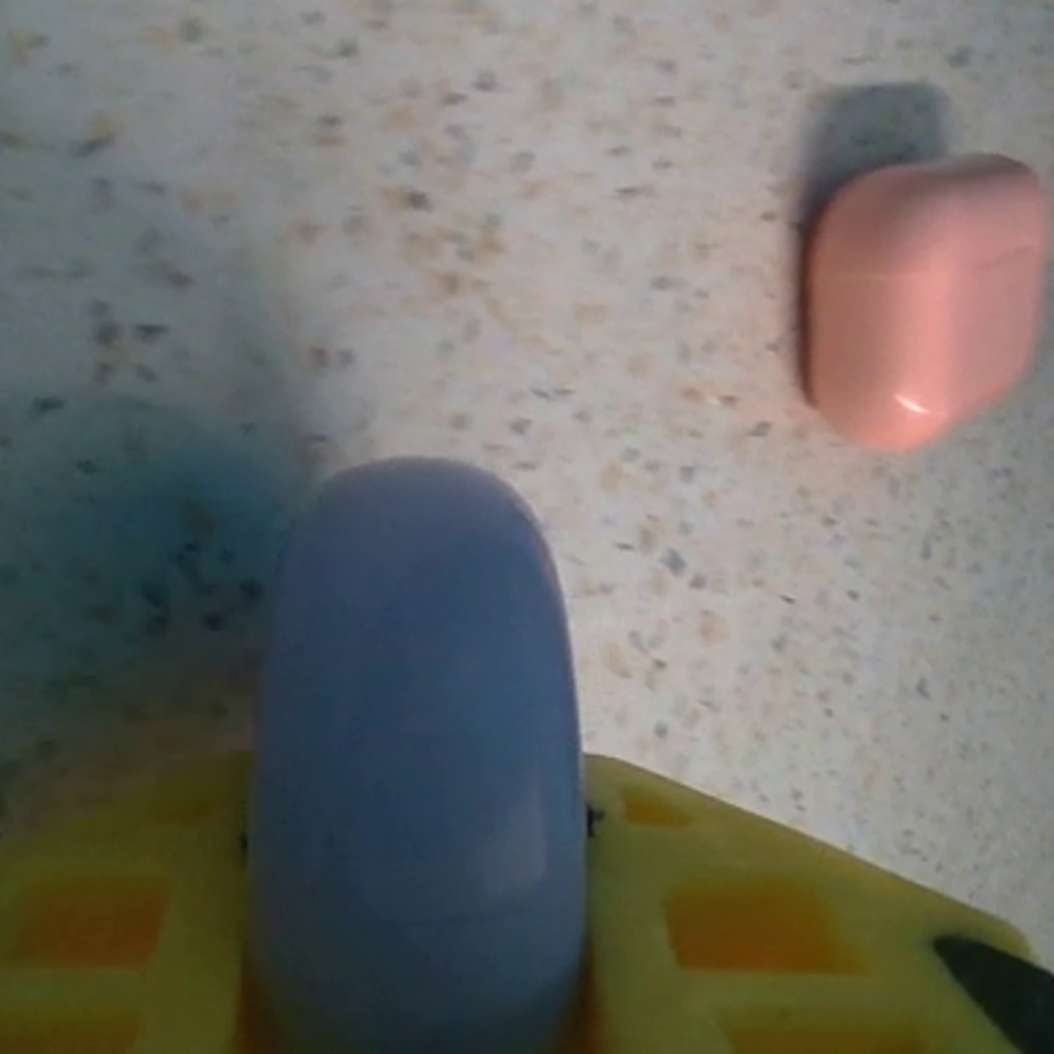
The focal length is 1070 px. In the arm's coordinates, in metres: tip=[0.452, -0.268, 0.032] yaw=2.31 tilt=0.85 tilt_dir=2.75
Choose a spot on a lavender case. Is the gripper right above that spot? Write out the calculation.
Lavender case: pixel (418, 725)
Spot straight below the gripper: (288, 748)
Gap right in the picture ≈ -0.020 m, after correcting for the viewing angle (in raw pixels, the point is right of the landing spot)
Gap up in the picture ≈ 0.021 m
Picture right, in the arm's axes = (cos(yaw), sin(yaw)) = (cos(2.31), sin(2.31)) = (-0.674, 0.739)
Picture up, in the arm's axes = (-sin(yaw), cos(yaw)) = (-0.739, -0.674)
Move = gap right × picture right + gap up × picture up = -0.020 × (-0.674, 0.739) + 0.021 × (-0.739, -0.674) = (-0.002, -0.029) m
New position = tip + move = (0.452, -0.268) + (-0.002, -0.029) = (0.450, -0.297) m
Length of the move = √((-0.002)² + (-0.029)²) = 0.029 m
Lined up (within 0.02 m)? 0.029 ≥ 0.02, so no
